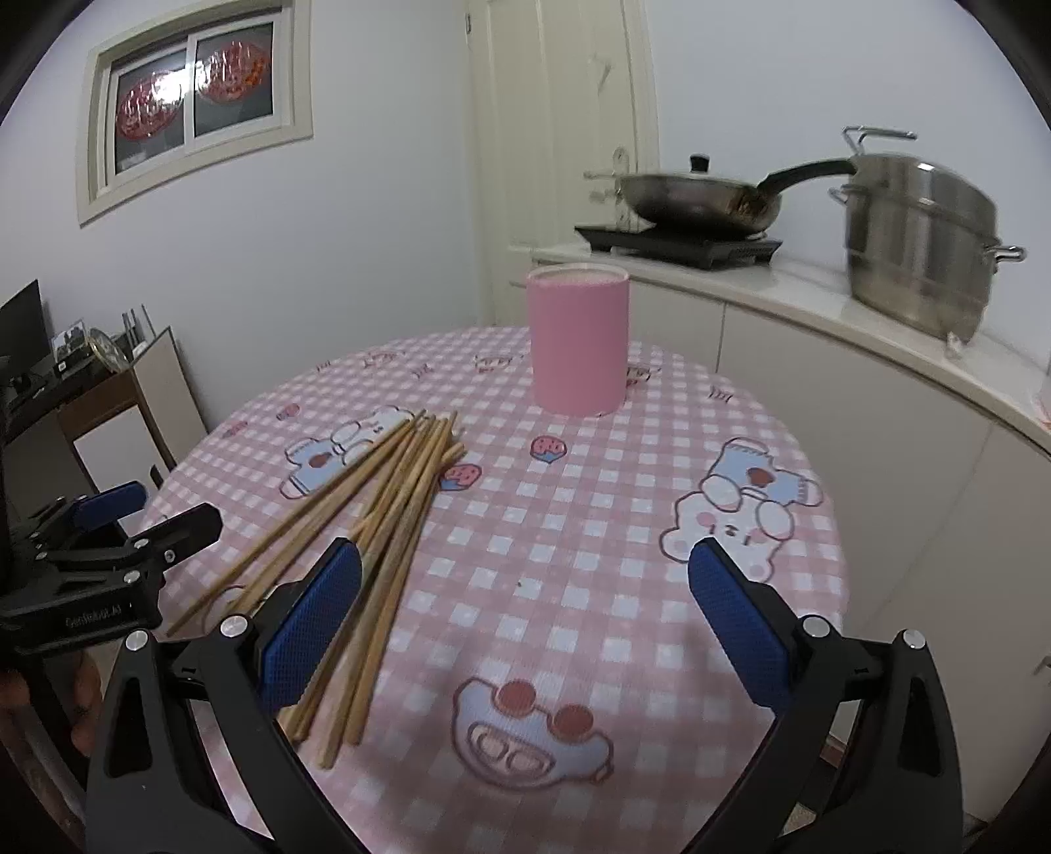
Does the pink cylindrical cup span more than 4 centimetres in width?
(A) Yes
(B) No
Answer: (A)
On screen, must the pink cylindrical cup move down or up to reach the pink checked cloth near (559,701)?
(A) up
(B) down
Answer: (B)
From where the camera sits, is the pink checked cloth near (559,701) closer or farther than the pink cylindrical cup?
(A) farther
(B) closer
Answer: (B)
